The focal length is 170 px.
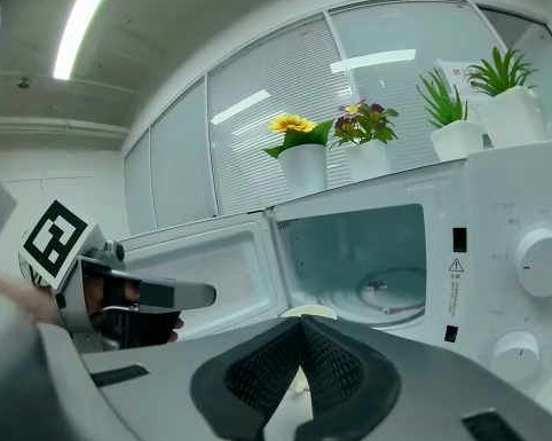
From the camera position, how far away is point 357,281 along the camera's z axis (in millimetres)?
360

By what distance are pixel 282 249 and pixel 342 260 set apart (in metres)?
0.23

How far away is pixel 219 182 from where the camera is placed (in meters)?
1.29

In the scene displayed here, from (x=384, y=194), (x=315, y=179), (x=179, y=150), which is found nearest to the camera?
(x=384, y=194)

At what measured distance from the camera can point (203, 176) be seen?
138.2 cm

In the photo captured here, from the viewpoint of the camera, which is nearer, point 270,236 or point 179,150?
point 270,236

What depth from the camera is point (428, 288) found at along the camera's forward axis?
0.12m

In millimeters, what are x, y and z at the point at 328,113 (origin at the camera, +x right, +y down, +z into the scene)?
(278, -611, 872)

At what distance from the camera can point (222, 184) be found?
4.196ft

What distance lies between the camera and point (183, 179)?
1.52 m

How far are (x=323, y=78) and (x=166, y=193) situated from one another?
1727 mm

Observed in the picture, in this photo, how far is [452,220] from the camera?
0.10 m

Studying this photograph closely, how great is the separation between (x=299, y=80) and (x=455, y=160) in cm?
118.8

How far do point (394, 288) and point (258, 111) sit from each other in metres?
1.25

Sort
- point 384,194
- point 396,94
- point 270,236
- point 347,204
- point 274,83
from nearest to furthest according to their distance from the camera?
1. point 384,194
2. point 347,204
3. point 270,236
4. point 396,94
5. point 274,83

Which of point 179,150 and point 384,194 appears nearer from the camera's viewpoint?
point 384,194

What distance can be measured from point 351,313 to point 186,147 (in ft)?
5.81

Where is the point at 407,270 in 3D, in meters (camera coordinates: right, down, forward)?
(0.295, 0.114, 0.314)

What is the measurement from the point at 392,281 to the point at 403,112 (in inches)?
34.13

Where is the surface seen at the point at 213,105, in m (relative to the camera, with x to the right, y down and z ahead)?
(-0.539, -0.946, 1.295)

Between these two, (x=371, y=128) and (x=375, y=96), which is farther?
(x=375, y=96)

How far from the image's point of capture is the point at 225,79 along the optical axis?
1.23 meters

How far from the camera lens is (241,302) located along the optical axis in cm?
33.8
